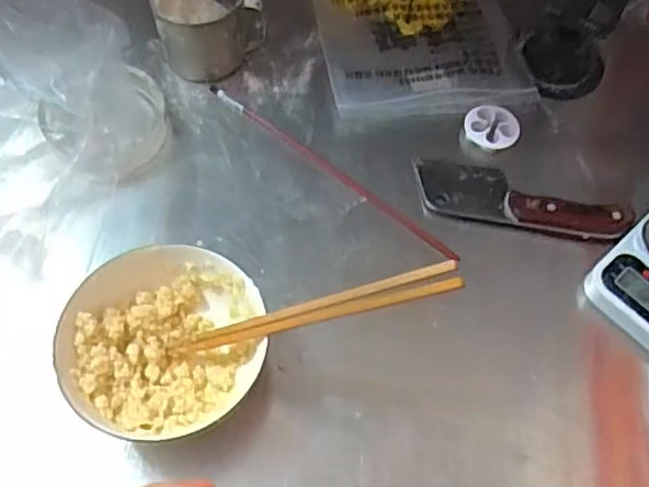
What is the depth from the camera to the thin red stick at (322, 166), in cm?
58.5
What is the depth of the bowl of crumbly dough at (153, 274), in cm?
46.5
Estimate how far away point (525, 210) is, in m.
0.562
